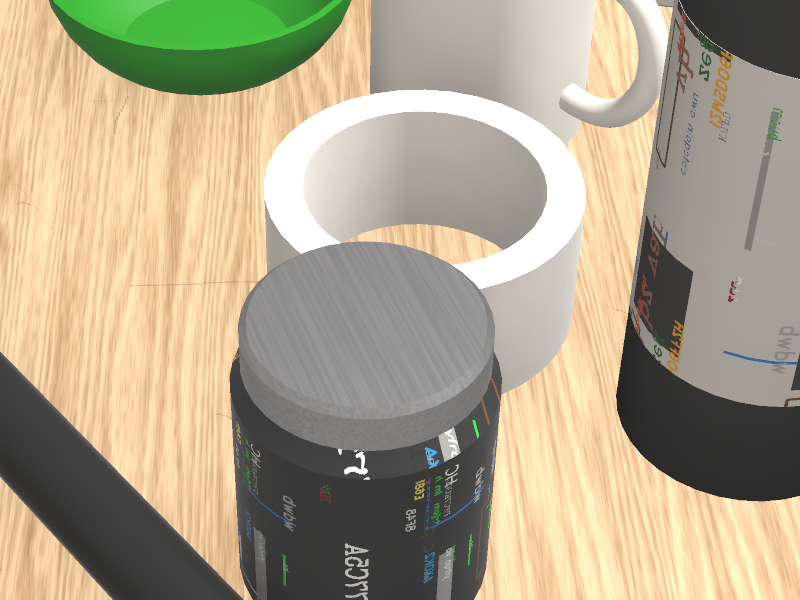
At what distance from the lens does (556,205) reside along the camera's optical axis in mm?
561

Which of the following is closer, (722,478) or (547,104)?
(722,478)

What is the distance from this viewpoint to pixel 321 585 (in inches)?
18.54

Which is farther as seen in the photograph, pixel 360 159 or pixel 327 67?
pixel 327 67

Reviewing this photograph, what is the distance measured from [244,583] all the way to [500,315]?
0.363 feet

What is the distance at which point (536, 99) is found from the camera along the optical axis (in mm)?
634

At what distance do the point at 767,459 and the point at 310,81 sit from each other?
24.8cm

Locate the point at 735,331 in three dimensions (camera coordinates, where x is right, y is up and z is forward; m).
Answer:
(0.091, -0.009, 0.496)

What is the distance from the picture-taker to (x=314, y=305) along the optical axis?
0.46 meters

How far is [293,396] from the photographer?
0.43 m

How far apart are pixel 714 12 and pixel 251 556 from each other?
7.29 inches

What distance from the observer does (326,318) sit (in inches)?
17.83

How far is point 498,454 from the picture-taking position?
0.55 metres

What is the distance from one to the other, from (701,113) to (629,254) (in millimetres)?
159

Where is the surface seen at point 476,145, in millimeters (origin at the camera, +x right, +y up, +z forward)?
(25, 51, 599)

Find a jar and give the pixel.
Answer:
(364, 427)

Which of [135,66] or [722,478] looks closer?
[722,478]

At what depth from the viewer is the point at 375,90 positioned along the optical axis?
25.95 inches
